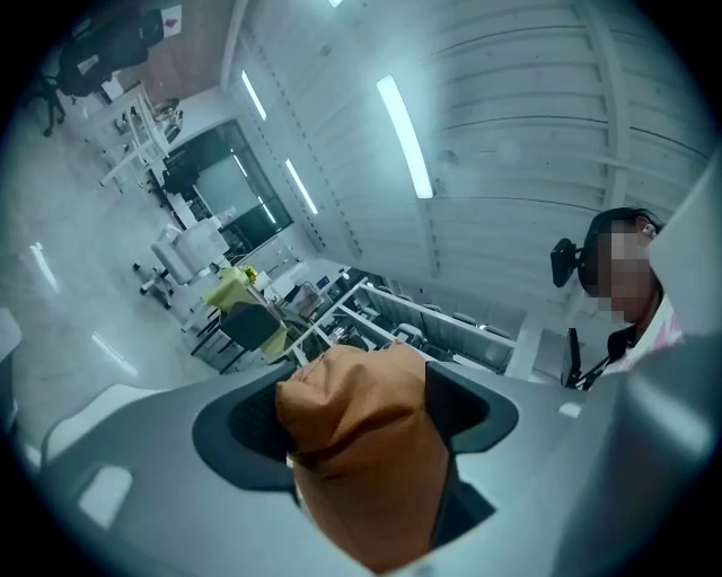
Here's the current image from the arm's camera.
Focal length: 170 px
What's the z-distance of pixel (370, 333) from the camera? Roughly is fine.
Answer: 196 cm
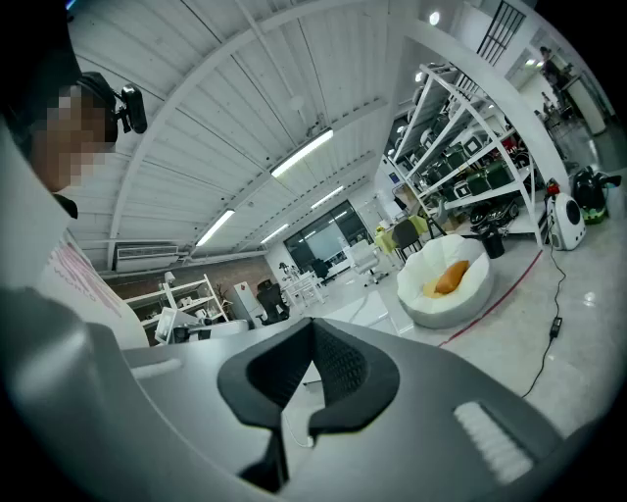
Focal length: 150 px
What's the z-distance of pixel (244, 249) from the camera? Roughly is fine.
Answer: 495 cm
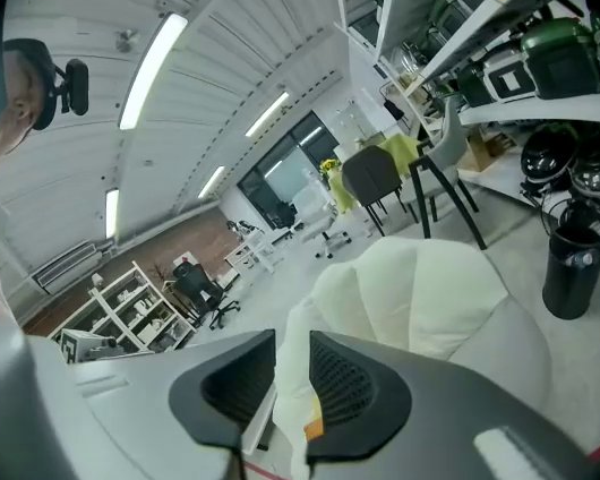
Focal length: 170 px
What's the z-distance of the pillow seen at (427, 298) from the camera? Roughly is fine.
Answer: 37 cm
